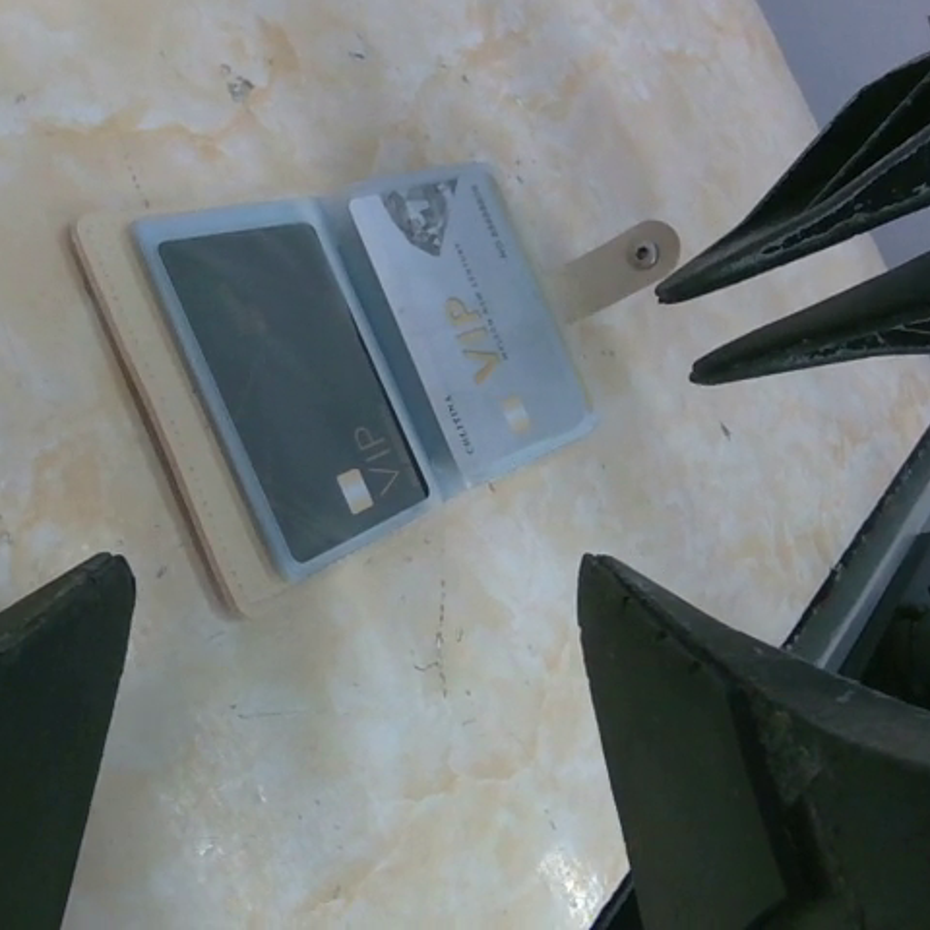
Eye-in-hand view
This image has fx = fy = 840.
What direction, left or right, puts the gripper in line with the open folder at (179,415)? left
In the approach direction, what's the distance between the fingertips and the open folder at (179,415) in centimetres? 5.7
